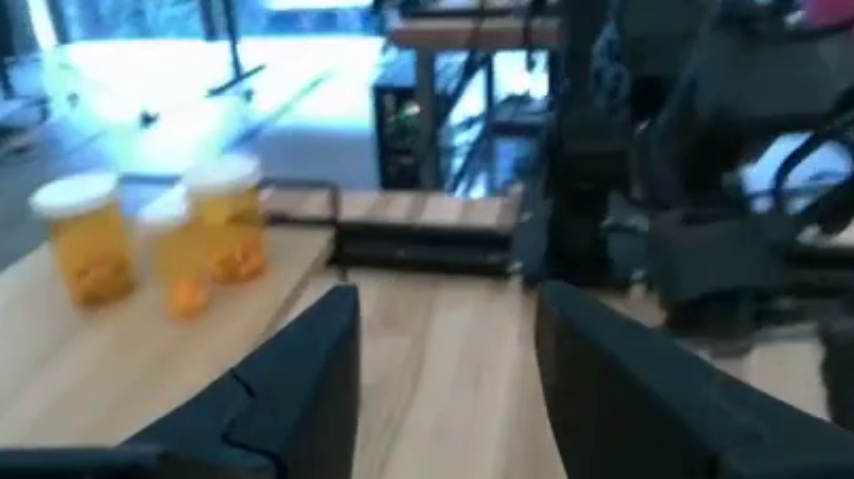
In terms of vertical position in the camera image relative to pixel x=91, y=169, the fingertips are further down.
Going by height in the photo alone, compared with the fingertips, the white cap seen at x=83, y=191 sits higher.
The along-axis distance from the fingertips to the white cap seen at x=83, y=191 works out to 260 mm.
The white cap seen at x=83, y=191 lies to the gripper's left.
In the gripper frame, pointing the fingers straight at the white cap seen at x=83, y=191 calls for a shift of 177 mm left and 72 mm down.
